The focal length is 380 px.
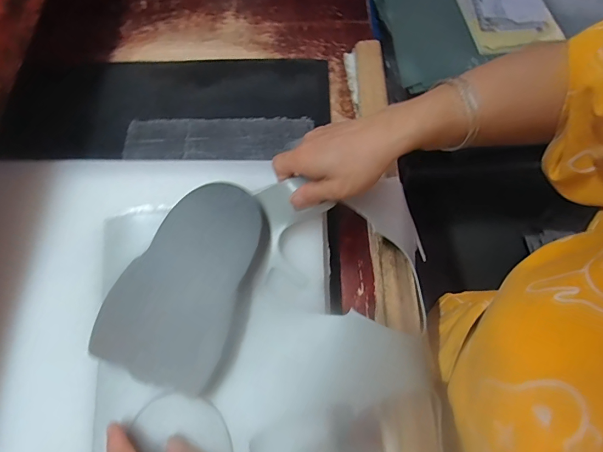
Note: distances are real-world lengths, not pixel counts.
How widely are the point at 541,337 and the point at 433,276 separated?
1398 millimetres

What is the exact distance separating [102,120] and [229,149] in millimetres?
187

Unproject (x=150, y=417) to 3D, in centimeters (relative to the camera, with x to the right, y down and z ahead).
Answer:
(-12.4, 15.7, 30.9)

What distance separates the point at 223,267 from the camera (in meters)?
0.349

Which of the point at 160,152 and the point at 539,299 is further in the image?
the point at 160,152

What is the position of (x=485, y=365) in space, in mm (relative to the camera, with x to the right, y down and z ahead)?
(123, 93, 253)

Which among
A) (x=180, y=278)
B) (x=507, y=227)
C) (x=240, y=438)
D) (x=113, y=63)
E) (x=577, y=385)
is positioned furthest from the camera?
(x=507, y=227)

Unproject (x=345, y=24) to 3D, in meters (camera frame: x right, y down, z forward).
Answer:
(0.068, -0.315, 0.588)

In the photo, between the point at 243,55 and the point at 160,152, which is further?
the point at 243,55

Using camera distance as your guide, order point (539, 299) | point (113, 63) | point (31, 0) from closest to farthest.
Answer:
point (539, 299), point (31, 0), point (113, 63)

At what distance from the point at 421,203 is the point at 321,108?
105.4 cm

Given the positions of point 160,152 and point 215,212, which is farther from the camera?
point 160,152

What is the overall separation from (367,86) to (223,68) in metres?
0.209

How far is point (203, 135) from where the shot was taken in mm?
481

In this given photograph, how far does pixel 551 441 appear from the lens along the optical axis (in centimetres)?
19.7

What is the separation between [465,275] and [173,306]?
1428mm

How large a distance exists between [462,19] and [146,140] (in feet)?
2.947

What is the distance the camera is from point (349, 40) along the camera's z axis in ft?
1.867

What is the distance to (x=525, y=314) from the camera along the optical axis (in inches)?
9.17

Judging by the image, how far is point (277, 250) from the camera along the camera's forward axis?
1.191 ft

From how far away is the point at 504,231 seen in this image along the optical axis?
142.3 cm

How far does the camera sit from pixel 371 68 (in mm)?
518

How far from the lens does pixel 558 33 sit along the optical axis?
925 mm
